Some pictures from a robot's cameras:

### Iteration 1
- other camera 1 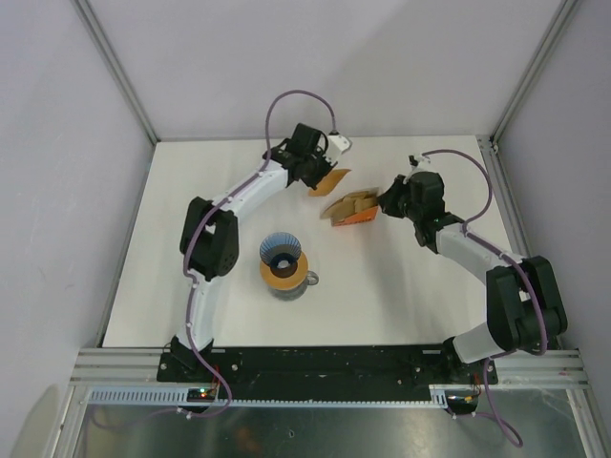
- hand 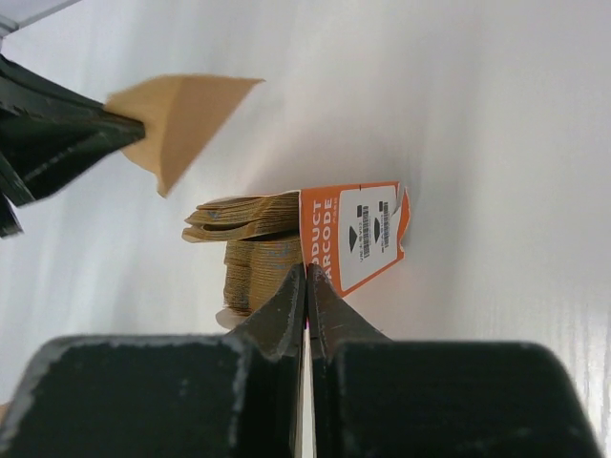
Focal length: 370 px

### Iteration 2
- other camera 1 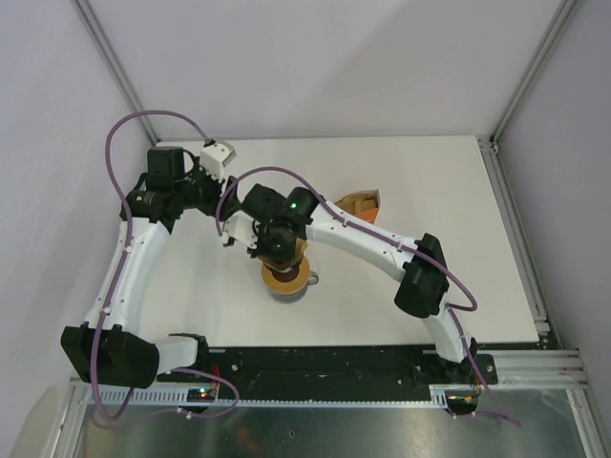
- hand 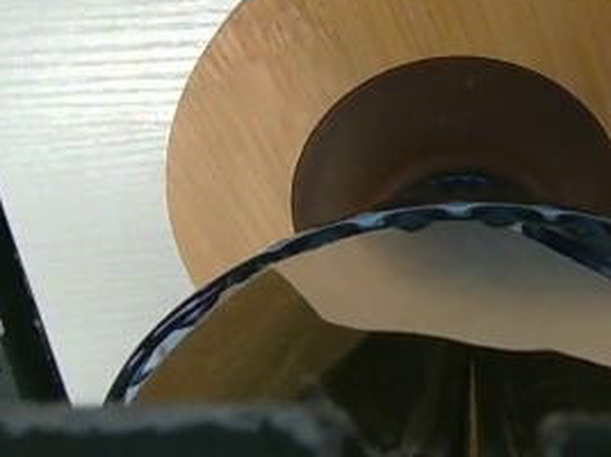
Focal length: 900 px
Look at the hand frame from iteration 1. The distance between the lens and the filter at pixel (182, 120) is 231 mm.
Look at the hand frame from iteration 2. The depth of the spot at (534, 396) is 82 mm.
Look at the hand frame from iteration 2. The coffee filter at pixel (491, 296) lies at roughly 97 mm from the camera.
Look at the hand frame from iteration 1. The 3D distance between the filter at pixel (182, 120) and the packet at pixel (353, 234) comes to 130 mm.
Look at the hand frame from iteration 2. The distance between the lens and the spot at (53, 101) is 316 mm.
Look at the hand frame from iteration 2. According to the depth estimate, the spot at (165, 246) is 338 mm from the camera.
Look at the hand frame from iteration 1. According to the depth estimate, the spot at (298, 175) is 319 mm from the camera.
